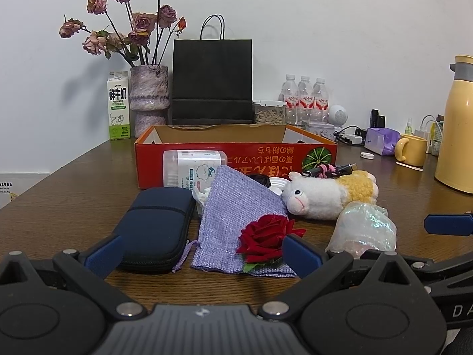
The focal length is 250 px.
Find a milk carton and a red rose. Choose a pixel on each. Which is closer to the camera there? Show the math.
Milk carton: pixel (118, 81), depth ~ 76.5 cm
Red rose: pixel (262, 238), depth ~ 19.3 cm
Compare the depths: 19.3 < 76.5
Closer: red rose
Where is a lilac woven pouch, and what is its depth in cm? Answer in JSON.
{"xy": [238, 200], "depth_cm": 27.7}
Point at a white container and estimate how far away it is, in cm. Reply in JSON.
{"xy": [267, 111], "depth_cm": 77.8}
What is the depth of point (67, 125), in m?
0.905
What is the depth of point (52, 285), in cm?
8.0
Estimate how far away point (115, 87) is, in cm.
76.9
